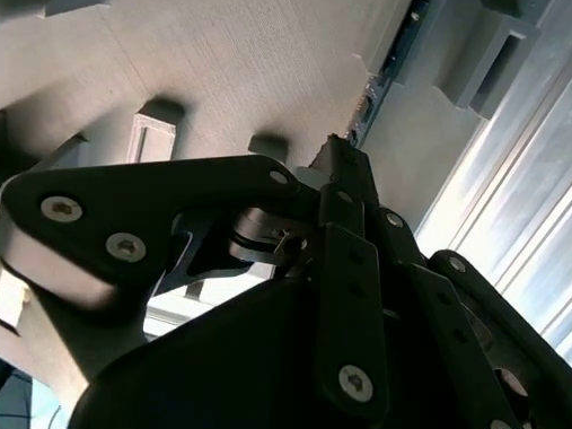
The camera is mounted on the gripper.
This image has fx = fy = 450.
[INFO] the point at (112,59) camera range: 7.1in
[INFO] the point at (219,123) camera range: 7.6in
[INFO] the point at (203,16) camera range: 6.7in
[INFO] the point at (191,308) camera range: 10.3in
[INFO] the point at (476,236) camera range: 8.8in
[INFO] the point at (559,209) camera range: 8.4in
